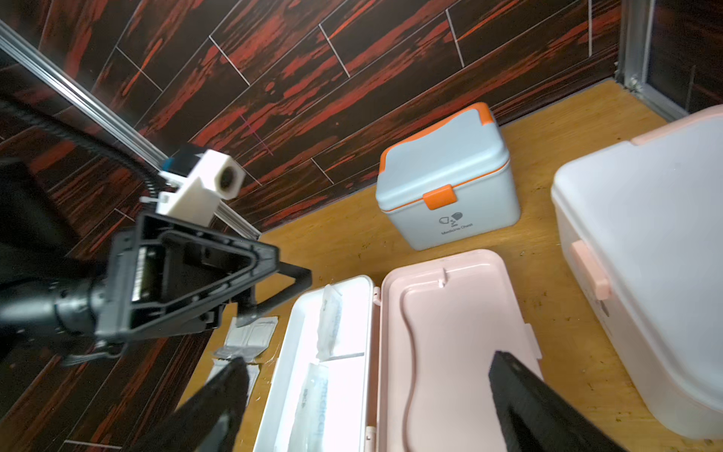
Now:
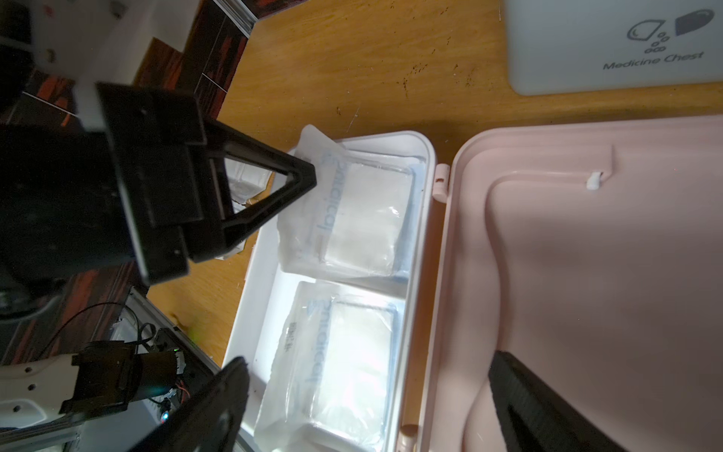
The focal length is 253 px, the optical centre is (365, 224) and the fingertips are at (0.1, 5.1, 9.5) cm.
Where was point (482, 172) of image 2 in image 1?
[396, 289]
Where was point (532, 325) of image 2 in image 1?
[427, 359]
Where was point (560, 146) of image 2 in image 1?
[423, 272]
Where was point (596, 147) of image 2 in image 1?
[438, 269]
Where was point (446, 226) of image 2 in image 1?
[381, 316]
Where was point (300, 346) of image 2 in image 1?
[310, 407]
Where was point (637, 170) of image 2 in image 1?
[453, 276]
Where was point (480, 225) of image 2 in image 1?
[399, 315]
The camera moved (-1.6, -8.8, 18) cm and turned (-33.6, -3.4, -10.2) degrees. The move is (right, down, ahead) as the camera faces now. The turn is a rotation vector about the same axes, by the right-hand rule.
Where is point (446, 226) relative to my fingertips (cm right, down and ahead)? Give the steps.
Same point in image 1: (381, 316)
Lens distortion: small, but non-square pixels can throw off triangulation
Estimated depth ≈ 15.9 cm
Right of the camera = (x - centre x) × depth / focal length = (446 - 365) × 15.9 / 253 = 5.1 cm
Down from the camera = (y - centre y) × depth / focal length = (226 - 224) × 15.9 / 253 = 0.1 cm
Offset = (right, down, depth) - fingertips = (5.1, 0.1, 15.9) - (0.1, 5.1, 9.5) = (5.0, -5.0, 6.4) cm
Would the fingertips close on that exact spot? no
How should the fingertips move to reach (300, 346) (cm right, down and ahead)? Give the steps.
Same point in image 1: (310, 407)
Lens distortion: small
Without the rotation = (310, 407) rotated by (33.6, 3.4, 10.2) degrees = (321, 225)
Disparity in y = 225 - 346 = -121 px
Pixels from centre = 225 - 224 = 1 px
Depth = (focal length × move down - pixels from centre × move ahead) / disparity = (253 × (-8.8) - 1 × 18) / (-121) = (-2226.4 - 18) / (-121) = -2244.4 / (-121) = 18.5 cm
Right of the camera ≈ -4.8 cm
Down from the camera ≈ 8.4 cm
Offset = (right, down, depth) - fingertips = (-4.8, 8.4, 18.5) - (0.1, 5.1, 9.5) = (-4.9, 3.3, 9.0) cm
Would the fingertips close on that exact spot? no
